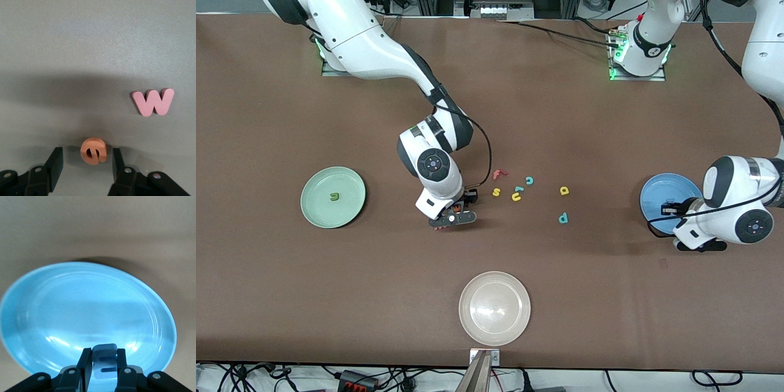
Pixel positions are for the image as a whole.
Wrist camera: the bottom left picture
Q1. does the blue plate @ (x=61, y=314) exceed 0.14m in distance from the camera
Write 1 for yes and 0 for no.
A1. 1

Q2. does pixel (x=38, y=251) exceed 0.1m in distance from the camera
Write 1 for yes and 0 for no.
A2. 1

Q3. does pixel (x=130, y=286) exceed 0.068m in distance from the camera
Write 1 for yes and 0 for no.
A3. 1

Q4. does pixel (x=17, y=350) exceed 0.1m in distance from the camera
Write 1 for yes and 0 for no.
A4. 1

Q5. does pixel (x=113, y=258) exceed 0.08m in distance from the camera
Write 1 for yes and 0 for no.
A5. 1

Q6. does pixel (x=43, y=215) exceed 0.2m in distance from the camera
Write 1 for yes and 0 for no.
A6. 0

